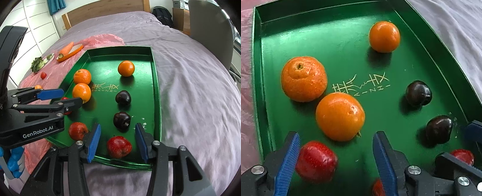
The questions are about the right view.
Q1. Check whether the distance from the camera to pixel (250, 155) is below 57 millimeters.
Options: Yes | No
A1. No

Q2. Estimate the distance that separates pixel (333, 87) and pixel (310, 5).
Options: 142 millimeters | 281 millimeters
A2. 142 millimeters

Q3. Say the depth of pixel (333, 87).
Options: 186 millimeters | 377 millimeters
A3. 186 millimeters

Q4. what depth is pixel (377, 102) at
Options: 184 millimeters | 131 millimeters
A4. 184 millimeters

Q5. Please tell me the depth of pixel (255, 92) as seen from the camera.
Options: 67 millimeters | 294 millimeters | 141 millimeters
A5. 141 millimeters

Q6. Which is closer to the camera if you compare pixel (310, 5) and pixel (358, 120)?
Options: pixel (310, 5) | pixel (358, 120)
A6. pixel (358, 120)

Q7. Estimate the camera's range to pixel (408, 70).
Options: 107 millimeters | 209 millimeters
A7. 209 millimeters

